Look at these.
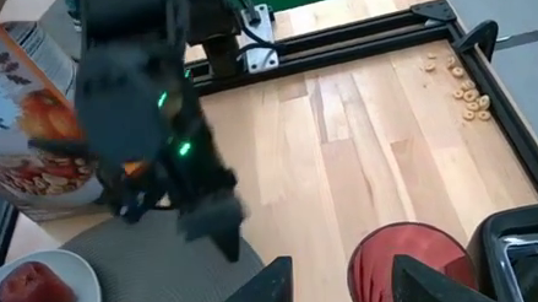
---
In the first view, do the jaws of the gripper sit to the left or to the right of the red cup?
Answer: Left
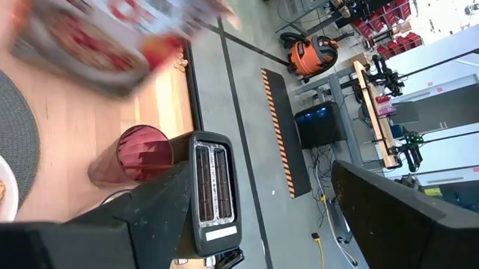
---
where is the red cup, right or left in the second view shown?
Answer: Left
